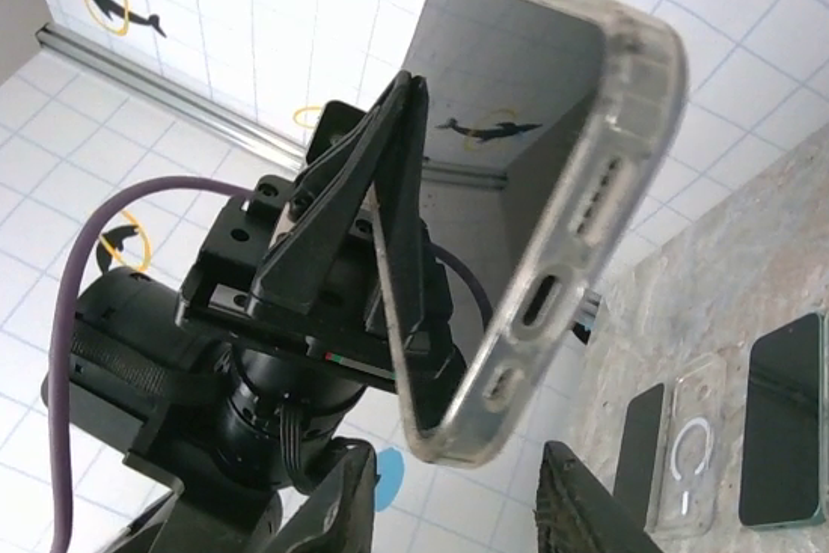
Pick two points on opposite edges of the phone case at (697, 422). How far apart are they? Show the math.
Actual span ≈ 16.0 cm
Edges: (679, 537), (708, 354)
Span in pixels = √((708 − 679)² + (537 − 354)²) = 185 px
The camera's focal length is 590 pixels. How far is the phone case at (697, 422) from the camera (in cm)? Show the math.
Depth = focal length × actual span / span in pixels = 590 × 16.0 / 185 = 51.0 cm
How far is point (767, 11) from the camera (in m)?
0.493
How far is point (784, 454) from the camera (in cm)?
38.0
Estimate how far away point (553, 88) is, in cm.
8.4
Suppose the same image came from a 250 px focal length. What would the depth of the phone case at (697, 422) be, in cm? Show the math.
Depth = focal length × actual span / span in pixels = 250 × 16.0 / 185 = 21.6 cm
